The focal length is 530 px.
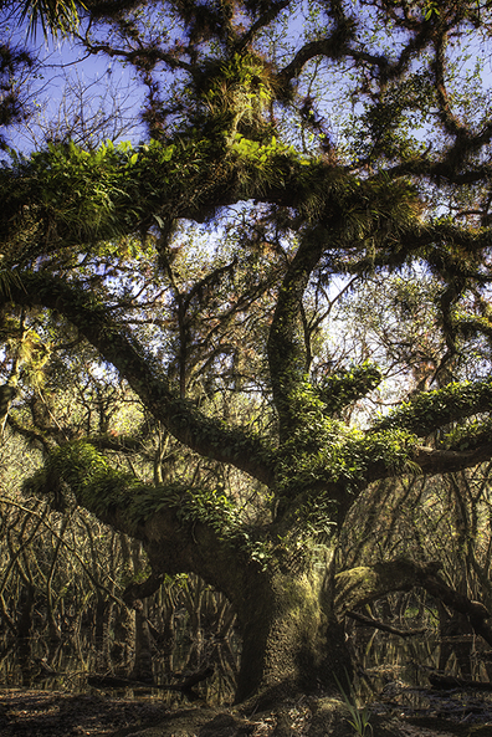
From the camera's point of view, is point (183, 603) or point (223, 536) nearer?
point (223, 536)

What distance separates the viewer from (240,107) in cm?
873

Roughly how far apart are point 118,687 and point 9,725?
2962 millimetres

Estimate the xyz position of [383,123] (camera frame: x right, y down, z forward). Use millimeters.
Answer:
(2432, -4300, 9389)

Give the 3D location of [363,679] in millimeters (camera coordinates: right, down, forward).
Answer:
(2021, 5330, 8836)

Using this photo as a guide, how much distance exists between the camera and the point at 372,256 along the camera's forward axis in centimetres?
960

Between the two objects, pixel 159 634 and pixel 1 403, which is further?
pixel 159 634

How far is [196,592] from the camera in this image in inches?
552

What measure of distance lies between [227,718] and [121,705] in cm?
387

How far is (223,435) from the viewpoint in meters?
8.50

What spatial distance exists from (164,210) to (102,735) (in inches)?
272

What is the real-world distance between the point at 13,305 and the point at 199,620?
9.26 m

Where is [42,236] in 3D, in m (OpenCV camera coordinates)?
(-2.86, -1.86, 7.85)

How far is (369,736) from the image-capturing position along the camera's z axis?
4487 mm

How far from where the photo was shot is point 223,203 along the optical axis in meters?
8.86

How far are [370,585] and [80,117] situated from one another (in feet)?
28.7

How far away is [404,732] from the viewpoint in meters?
4.98

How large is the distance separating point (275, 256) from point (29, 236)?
499cm

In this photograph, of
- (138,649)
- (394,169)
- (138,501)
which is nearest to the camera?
(138,501)

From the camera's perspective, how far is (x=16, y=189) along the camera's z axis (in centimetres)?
748

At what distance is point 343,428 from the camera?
816 centimetres

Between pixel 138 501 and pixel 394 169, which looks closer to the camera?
pixel 138 501

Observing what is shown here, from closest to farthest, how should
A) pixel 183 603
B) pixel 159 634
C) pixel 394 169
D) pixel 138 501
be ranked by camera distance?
pixel 138 501, pixel 394 169, pixel 159 634, pixel 183 603
